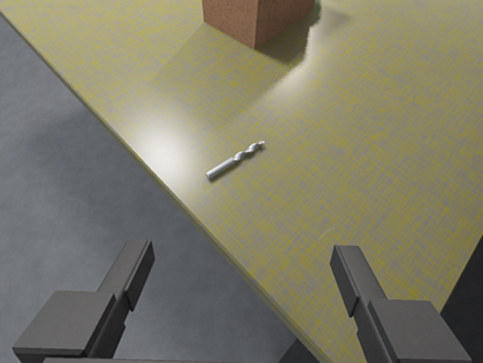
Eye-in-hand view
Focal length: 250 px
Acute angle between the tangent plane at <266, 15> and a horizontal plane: 90°
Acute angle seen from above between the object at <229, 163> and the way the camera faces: 49°
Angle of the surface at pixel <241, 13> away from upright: 0°
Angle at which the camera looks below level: 60°
